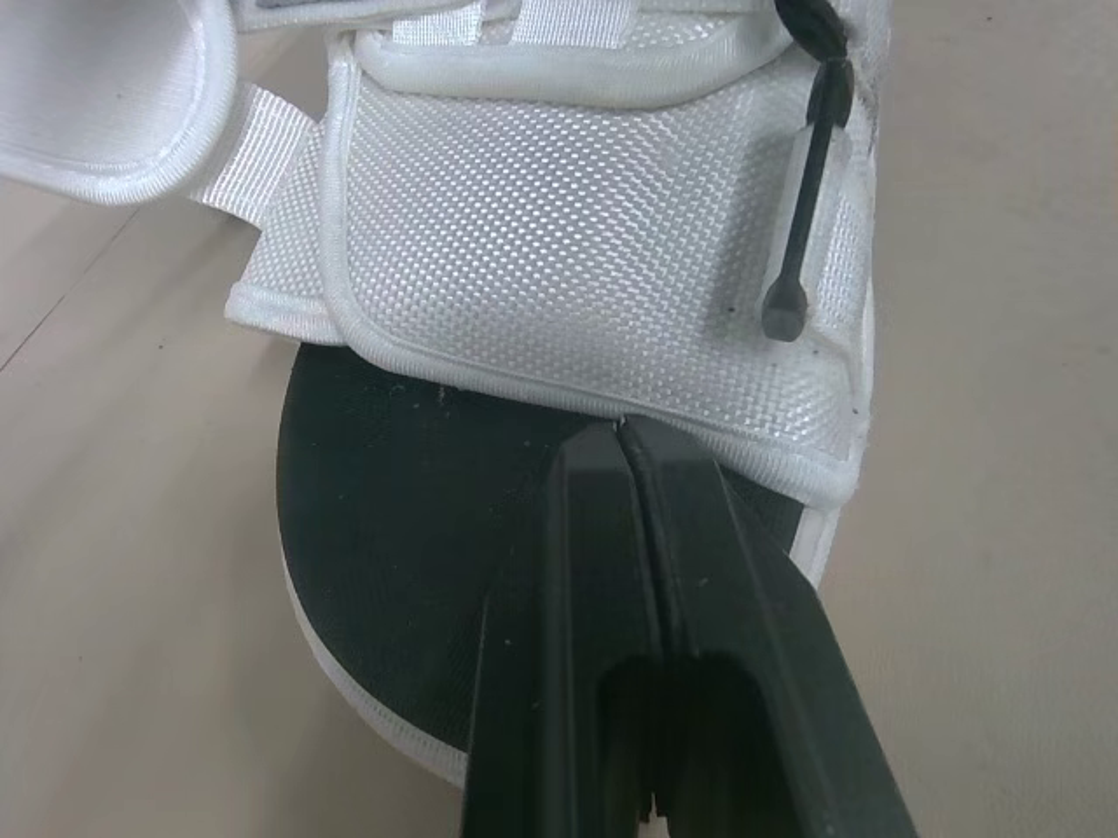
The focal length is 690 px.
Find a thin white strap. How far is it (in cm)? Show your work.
Pixel: (266, 135)
Edge pixels: (225, 211), (280, 97)
Size in pixels = √((280 − 225)² + (211 − 97)²) = 127 px
Actual size ≈ 2.4 cm
Distance from the camera = focal length × actual size / size in pixels = 690 × 2.4 / 127 = 13.0 cm
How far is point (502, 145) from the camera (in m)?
0.102
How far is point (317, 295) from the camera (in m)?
0.112
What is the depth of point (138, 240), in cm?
22.1
